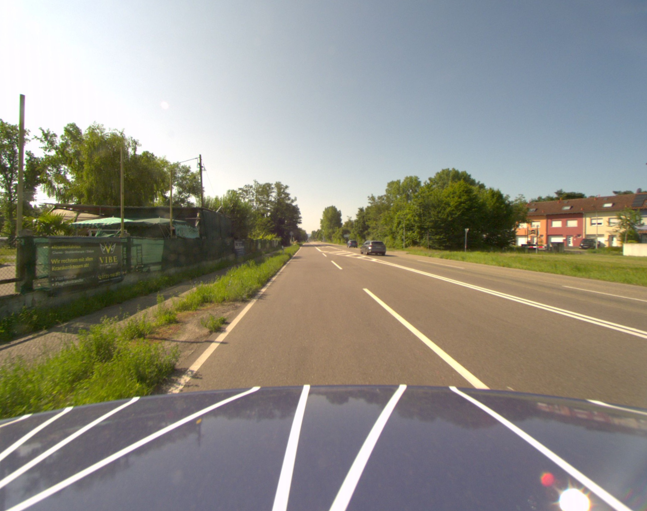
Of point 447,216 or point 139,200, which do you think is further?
point 447,216

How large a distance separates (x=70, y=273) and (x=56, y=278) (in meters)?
0.39

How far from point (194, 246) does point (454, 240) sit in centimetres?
3535

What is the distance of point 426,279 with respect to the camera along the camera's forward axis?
11.3 m

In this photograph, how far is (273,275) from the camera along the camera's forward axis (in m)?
12.5

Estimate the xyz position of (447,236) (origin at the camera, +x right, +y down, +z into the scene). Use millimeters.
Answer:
(16562, -2652, 39373)

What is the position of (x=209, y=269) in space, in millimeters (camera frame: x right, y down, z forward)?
(-6234, 720, 15129)

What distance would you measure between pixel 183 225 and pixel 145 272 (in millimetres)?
4291

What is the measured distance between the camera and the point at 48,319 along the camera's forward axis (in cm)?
582

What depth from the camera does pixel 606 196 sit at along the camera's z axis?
57.8m

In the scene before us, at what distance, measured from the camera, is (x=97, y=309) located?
22.9 feet

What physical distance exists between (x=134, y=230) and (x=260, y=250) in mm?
21773

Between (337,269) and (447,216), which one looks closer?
(337,269)

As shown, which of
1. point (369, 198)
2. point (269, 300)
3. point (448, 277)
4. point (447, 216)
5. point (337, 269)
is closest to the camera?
point (269, 300)

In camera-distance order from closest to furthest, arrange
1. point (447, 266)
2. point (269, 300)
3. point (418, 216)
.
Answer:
point (269, 300) → point (447, 266) → point (418, 216)

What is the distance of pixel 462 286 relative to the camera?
9797 mm

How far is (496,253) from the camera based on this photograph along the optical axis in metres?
31.5

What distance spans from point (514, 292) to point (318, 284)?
6.15 metres

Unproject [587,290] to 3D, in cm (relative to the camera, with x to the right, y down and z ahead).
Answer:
(861, 111, 994)

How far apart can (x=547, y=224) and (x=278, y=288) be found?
224 feet

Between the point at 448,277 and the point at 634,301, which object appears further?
the point at 448,277

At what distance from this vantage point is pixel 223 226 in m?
19.9

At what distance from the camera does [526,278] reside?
12.5m
